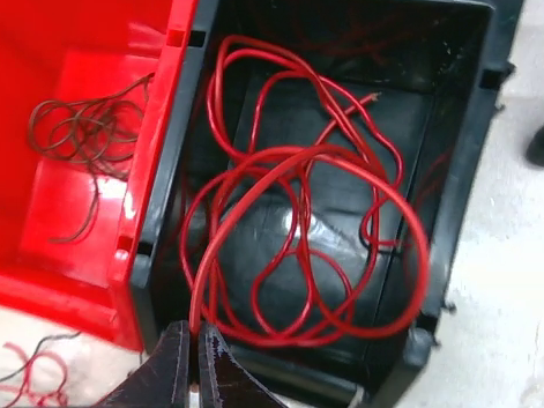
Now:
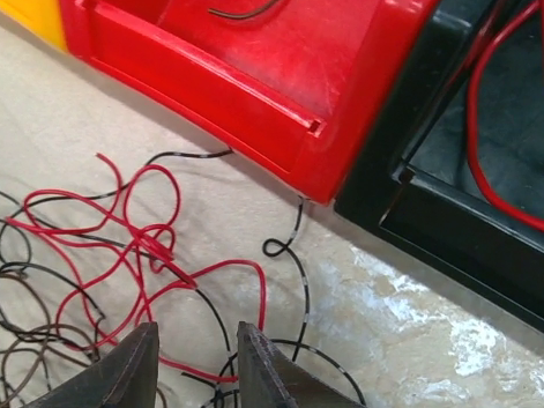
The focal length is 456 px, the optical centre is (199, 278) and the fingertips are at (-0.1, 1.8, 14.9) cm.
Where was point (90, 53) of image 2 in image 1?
out of view
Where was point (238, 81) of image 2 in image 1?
[67, 302]
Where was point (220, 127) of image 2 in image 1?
[69, 322]
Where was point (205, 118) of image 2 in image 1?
[59, 318]
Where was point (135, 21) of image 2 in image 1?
[0, 278]
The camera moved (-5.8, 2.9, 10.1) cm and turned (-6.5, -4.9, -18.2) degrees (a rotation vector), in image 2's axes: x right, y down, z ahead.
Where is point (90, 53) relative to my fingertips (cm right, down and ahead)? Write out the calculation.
Same point in image 1: out of view, so can't triangulate
Depth by eye ≈ 17.0 cm
Right of the camera = (x - centre x) × depth / focal length = (90 - 199) × 17.0 / 456 = -4.1 cm
Down from the camera = (y - centre y) × depth / focal length = (53 - 278) × 17.0 / 456 = -8.4 cm
Offset = (right, down, depth) - fingertips = (-4.1, -8.4, 17.0) - (-0.1, 1.8, 14.9) = (-4.0, -10.2, 2.1) cm
Would closing now pinch that exact spot? no
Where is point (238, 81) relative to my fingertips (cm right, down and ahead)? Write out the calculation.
Same point in image 1: (67, 302)
Lens distortion: small
Without the rotation = (67, 302) rotated by (6.5, 4.9, 18.2) degrees = (114, 215)
Shift in y = 215 - 81 = 134 px
Pixels from centre = 215 - 278 = -63 px
Depth = (focal length × move down - pixels from centre × move ahead) / shift = (456 × 2.9 - (-63) × 10.1) / 134 = (1322.4 - (-636.3)) / 134 = 1958.7 / 134 = 14.6 cm
Right of the camera = (x - centre x) × depth / focal length = (238 - 199) × 14.6 / 456 = 1.2 cm
Down from the camera = (y - centre y) × depth / focal length = (81 - 278) × 14.6 / 456 = -6.3 cm
Offset = (right, down, depth) - fingertips = (1.2, -6.3, 14.6) - (-0.1, 1.8, 14.9) = (1.3, -8.1, -0.3) cm
Would closing now pinch that exact spot? no
